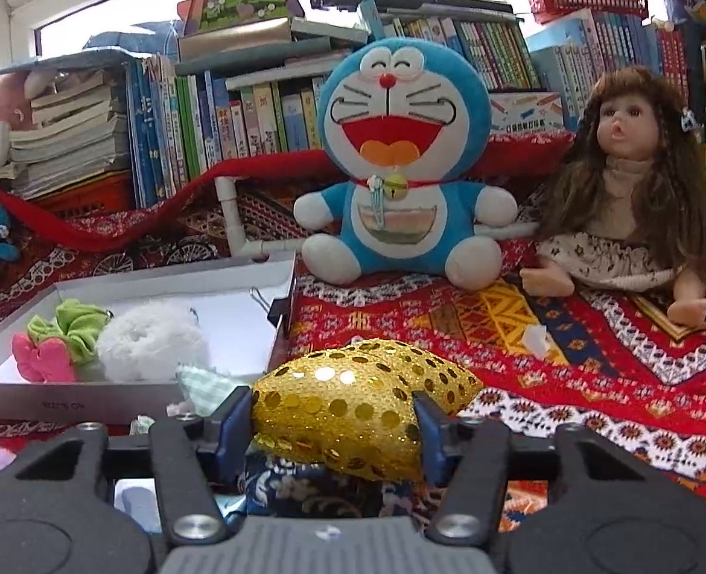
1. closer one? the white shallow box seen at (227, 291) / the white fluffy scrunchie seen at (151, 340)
The white fluffy scrunchie.
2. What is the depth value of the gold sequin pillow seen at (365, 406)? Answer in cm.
Approximately 12.4 cm.
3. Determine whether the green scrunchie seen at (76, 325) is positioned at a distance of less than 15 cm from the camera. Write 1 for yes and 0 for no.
0
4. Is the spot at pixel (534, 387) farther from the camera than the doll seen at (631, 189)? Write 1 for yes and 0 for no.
0
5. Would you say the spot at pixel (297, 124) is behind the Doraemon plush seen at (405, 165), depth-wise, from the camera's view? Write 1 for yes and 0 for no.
1
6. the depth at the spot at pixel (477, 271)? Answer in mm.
Approximately 401 mm.
